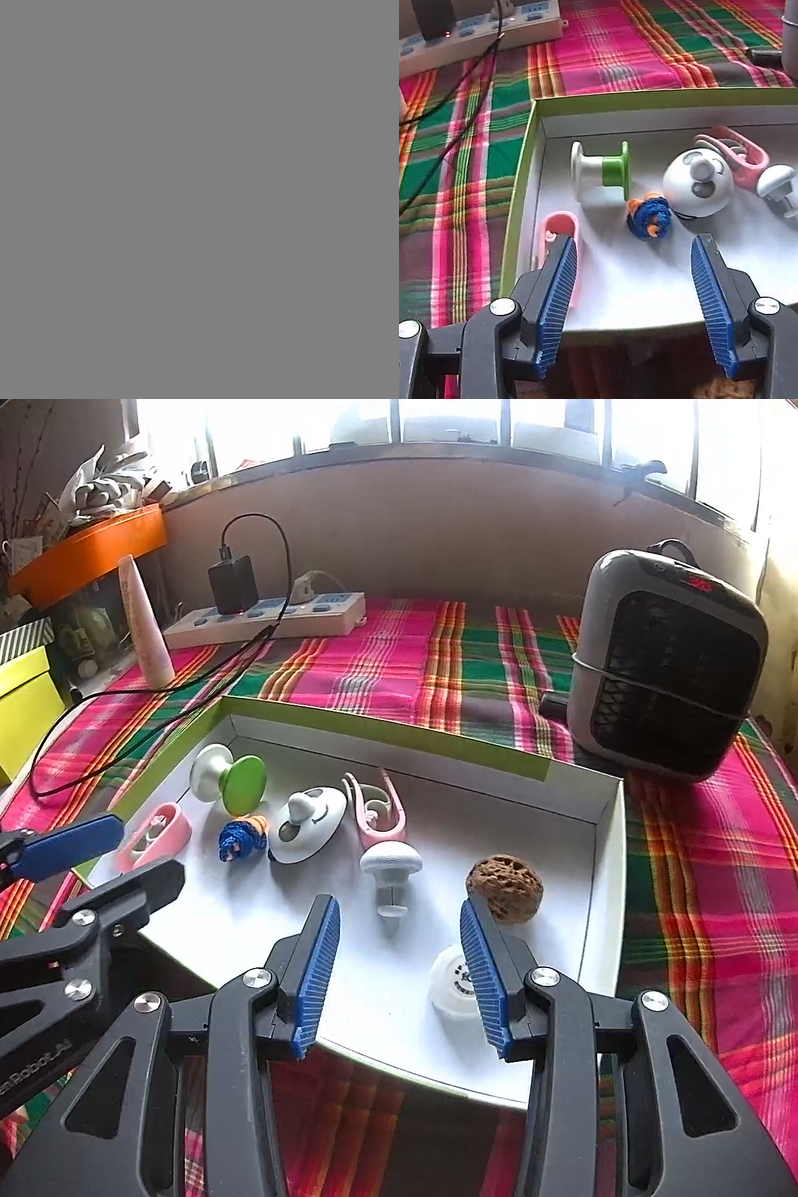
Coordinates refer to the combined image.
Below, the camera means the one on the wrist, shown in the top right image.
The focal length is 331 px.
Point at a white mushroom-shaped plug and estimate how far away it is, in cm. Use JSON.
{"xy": [778, 187], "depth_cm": 17.9}
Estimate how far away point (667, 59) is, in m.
0.313
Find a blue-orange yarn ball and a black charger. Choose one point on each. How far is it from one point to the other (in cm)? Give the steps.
Blue-orange yarn ball: at (650, 216), depth ≈ 16.8 cm
Black charger: at (433, 9), depth ≈ 30.5 cm
Difference across the image ≈ 31.5 cm
Depth difference = 30.5 − 16.8 = 13.7 cm
Total distance = √(difference across the image² + depth difference²) = √(31.5² + 13.7²) = 34.4 cm
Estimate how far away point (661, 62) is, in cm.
30.8
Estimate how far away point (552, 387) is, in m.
0.122
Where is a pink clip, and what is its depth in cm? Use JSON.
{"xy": [735, 155], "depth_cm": 19.4}
